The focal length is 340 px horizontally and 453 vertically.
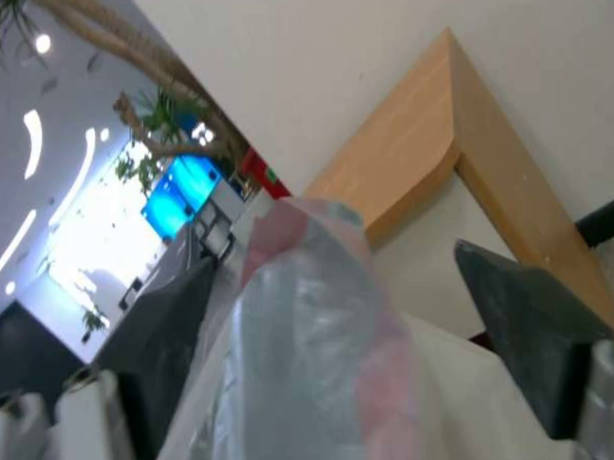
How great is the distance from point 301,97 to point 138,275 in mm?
4811

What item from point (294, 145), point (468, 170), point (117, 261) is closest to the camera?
point (468, 170)

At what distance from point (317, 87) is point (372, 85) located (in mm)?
113

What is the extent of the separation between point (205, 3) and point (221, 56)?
80 millimetres

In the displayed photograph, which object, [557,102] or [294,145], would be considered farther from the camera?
[294,145]

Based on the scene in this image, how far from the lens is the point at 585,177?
0.626 m

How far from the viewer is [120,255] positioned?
477.5 cm

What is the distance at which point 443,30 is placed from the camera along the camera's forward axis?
0.577 metres

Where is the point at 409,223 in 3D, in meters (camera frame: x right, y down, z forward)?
(0.107, -0.005, 0.349)

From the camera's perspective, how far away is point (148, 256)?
16.279ft

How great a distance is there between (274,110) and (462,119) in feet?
1.530

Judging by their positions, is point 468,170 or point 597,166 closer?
point 468,170

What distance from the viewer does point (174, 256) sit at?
15.385 feet

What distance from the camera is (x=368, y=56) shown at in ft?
2.086

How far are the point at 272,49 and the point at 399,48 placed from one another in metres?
0.252

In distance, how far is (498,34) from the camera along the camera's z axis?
1.848 feet

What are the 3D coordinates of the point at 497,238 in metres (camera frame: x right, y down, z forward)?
(0.191, 0.007, 0.332)

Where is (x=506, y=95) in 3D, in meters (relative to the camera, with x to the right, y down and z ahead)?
(0.361, -0.183, 0.600)

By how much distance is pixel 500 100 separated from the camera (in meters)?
0.605

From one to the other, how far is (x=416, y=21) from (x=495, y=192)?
362mm

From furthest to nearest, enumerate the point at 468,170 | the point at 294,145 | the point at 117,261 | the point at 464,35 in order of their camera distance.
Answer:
the point at 117,261 → the point at 294,145 → the point at 464,35 → the point at 468,170

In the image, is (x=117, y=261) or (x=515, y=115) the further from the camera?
(x=117, y=261)

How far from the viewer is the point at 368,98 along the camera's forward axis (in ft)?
2.196
